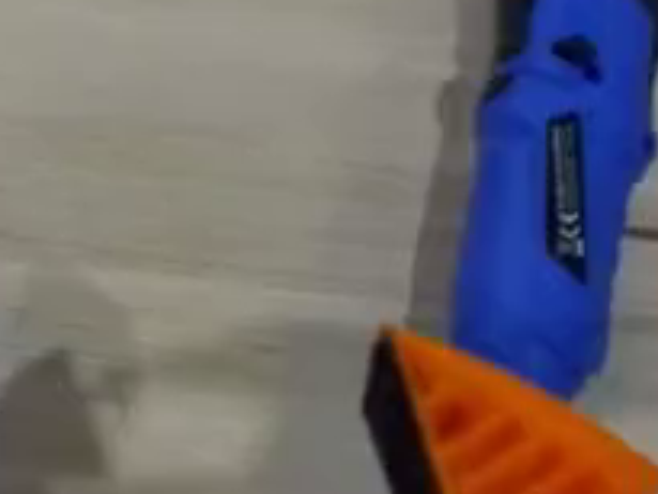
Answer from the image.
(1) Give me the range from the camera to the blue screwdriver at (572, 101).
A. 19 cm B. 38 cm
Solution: B.
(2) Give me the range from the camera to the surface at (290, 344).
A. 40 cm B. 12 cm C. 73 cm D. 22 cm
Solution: A.
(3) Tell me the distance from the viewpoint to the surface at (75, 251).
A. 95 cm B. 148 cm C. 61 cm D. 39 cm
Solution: D.
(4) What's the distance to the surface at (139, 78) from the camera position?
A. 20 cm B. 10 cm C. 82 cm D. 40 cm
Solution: D.
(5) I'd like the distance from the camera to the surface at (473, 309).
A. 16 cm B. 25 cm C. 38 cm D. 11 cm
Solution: C.
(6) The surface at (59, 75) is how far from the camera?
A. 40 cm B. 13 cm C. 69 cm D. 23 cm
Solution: A.
